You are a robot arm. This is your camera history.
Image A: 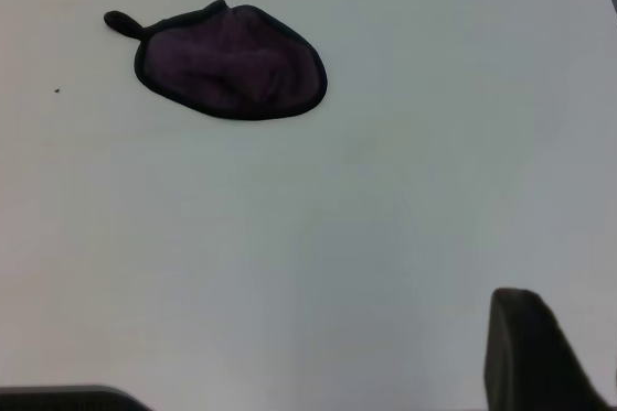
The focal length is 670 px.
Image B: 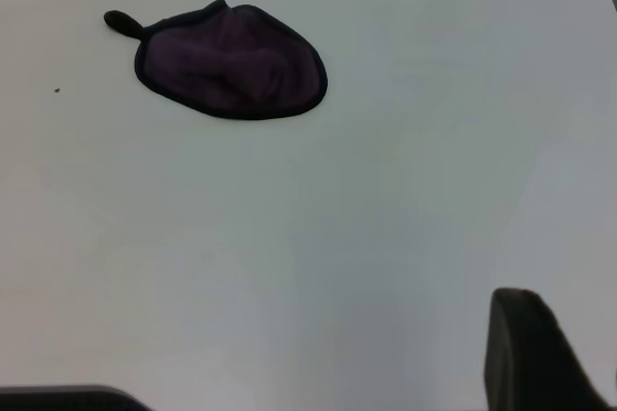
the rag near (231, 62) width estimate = 16.1cm.
